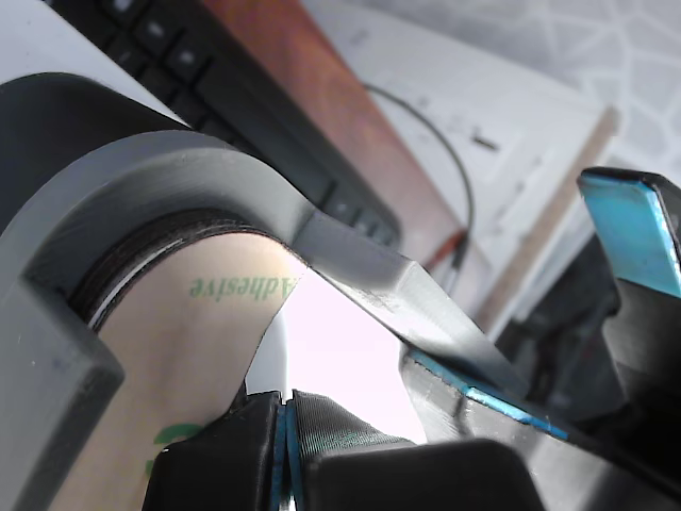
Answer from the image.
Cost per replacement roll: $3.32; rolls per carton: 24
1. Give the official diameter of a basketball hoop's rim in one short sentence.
A basketball hoop's rim is 18 inches (about 46 cm) in diameter.
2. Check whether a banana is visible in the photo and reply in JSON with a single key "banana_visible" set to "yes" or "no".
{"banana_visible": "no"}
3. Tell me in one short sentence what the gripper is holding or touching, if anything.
The black fingers are right by a curved tan piece with green print, but it isn't clear whether they are gripping it.
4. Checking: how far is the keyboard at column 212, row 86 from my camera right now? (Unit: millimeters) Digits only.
496
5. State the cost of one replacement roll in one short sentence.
One replacement roll costs $3.32.
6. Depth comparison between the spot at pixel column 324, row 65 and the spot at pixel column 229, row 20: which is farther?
spot at pixel column 324, row 65
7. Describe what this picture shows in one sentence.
A close-up shows a curved grey fixture around a tan piece with green lettering, with black gripper fingers below and a dark keyboard blurred in the background.
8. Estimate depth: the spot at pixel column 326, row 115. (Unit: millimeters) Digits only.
628
